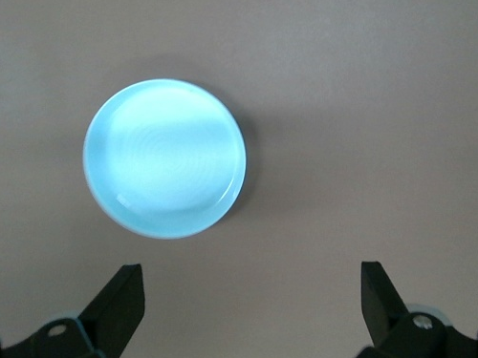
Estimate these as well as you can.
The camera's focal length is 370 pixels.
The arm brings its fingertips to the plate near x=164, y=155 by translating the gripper 11.9 centimeters to the left, 0.4 centimeters up and 27.6 centimeters forward.
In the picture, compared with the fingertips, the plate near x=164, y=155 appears higher.
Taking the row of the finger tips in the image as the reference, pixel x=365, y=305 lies below it.
